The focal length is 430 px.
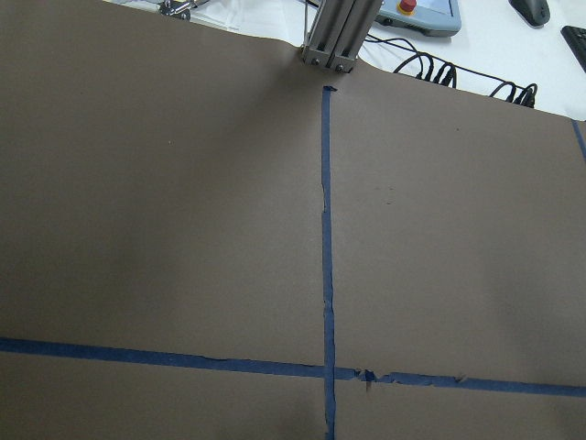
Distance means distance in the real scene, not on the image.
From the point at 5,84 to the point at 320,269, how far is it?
0.36 m

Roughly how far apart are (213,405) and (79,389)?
0.10 m

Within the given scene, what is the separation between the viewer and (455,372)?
0.41m

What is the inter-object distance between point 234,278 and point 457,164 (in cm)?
32.4

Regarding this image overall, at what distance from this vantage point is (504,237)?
0.50m

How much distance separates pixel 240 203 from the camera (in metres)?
0.43

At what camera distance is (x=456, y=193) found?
1.685ft

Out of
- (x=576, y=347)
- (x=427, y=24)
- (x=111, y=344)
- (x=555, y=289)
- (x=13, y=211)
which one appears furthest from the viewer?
(x=427, y=24)

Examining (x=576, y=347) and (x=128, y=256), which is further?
(x=576, y=347)

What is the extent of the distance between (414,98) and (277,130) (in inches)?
8.26

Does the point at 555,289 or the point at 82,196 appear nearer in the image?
the point at 82,196

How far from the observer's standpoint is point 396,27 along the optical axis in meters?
0.81

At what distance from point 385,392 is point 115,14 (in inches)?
19.88

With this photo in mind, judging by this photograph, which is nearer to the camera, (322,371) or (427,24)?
(322,371)

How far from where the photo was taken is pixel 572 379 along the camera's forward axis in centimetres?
43.7

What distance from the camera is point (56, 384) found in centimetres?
31.4

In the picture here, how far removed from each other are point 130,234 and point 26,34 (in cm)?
26.2

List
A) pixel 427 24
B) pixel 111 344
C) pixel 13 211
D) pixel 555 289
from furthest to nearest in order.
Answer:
pixel 427 24, pixel 555 289, pixel 13 211, pixel 111 344

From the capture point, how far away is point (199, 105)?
18.46 inches

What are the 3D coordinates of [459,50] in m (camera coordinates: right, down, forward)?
(0.325, -0.336, 0.835)

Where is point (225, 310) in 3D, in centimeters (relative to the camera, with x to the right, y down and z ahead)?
(-5.9, 7.7, 37.3)

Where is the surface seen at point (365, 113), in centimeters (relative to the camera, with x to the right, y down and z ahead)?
(9.1, -13.7, 53.4)

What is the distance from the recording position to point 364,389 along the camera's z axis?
14.73 inches
